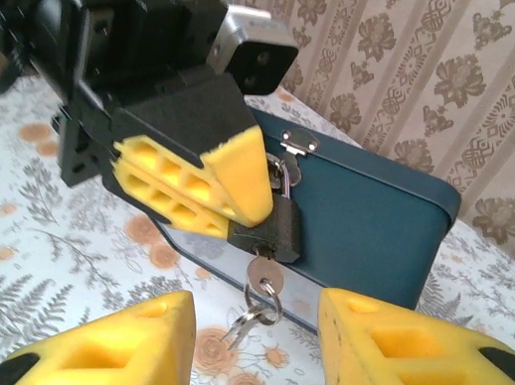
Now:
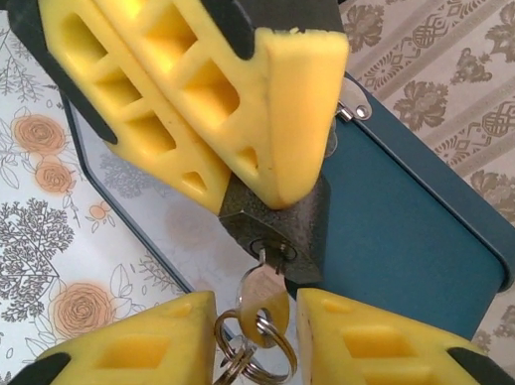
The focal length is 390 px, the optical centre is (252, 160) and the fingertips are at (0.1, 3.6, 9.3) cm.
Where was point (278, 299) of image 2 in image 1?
[273, 272]
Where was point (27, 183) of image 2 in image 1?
[146, 266]
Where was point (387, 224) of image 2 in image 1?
[348, 207]
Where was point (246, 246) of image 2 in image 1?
[249, 251]
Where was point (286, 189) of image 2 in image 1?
[252, 215]
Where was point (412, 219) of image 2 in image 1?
[367, 197]
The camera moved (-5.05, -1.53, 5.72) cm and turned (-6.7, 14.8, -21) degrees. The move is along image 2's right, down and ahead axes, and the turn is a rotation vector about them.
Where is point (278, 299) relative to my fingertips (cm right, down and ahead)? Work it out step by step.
In image 1: (273, 272)
Lens distortion: small
With the camera's turn undone = (273, 272) rotated by (6.7, -14.8, 21) degrees = (140, 209)
Shift in x = 140 - 278 = -138 px
Pixels from centre = 140 - 252 = -112 px
Depth = (focal length * move right - pixels from centre * move ahead) / shift = (390 * (-5.05) - (-112) * 5.72) / (-138) = (-1969.5 - (-640.64)) / (-138) = -1328.86 / (-138) = 9.6 cm
Right of the camera = (x - centre x) * depth / focal length = (278 - 252) * 9.6 / 390 = 0.6 cm
Down from the camera = (y - centre y) * depth / focal length = (299 - 160) * 9.6 / 390 = 3.4 cm
From the fingertips = (right, down, depth) - fingertips = (0.6, 3.4, 9.6) - (0.1, 3.6, 9.3) = (0.5, -0.2, 0.3) cm
Between the fingers? yes
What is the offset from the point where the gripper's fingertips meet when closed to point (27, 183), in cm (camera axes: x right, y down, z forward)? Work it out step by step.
In image 1: (146, 266)
Lens distortion: small, but there's too little parallax to triangulate reliably
Estimated depth: about 28.5 cm
Right of the camera: about -16.7 cm
Down from the camera: about 1.7 cm
From the fingertips = (right, down, depth) - fingertips = (-16.7, 1.7, 28.5) - (0.1, 3.6, 9.3) = (-16.8, -1.9, 19.2) cm
Between the fingers? no
